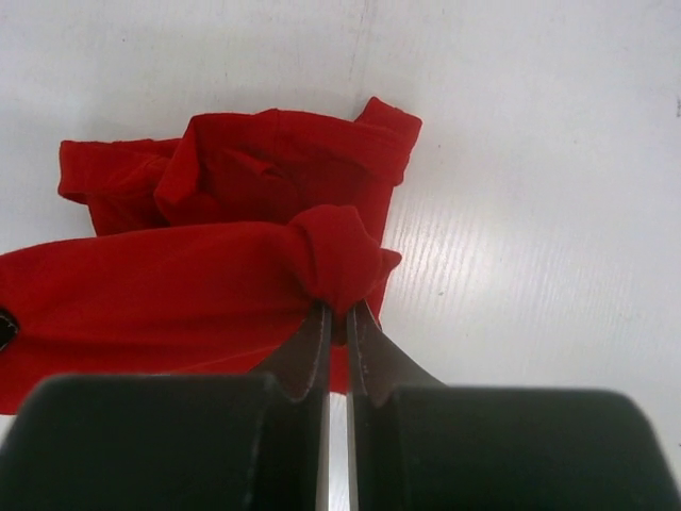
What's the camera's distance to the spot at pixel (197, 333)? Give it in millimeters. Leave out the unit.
154
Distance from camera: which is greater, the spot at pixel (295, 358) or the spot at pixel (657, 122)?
spot at pixel (657, 122)
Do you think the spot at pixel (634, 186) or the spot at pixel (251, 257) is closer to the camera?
spot at pixel (251, 257)
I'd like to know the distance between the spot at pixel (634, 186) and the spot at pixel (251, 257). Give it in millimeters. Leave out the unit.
273
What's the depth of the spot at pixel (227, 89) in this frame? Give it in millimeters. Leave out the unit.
275
